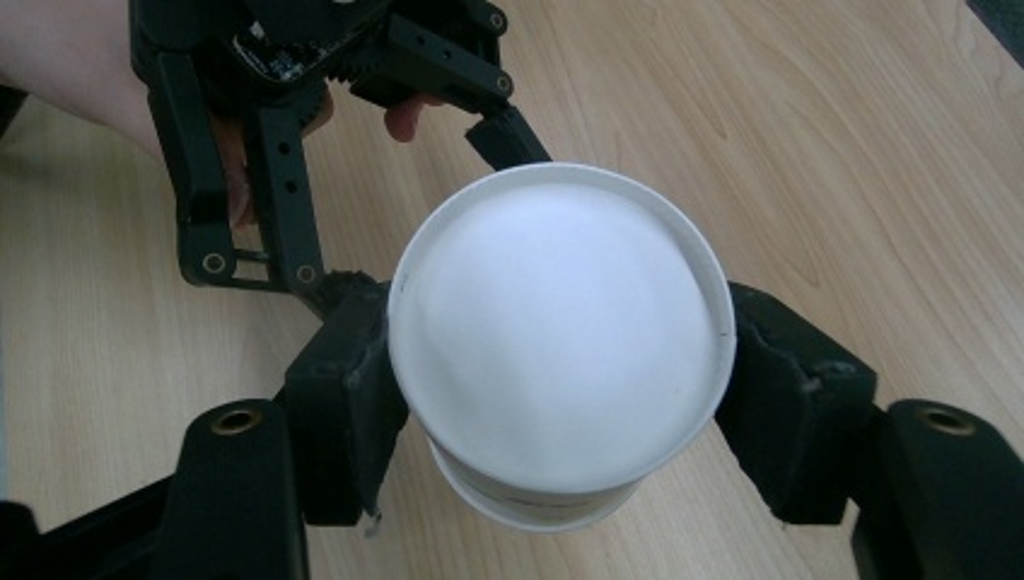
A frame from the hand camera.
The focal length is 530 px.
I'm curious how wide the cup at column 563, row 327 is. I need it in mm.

Approx. 53 mm.

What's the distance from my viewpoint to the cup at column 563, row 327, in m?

Approx. 0.081 m.

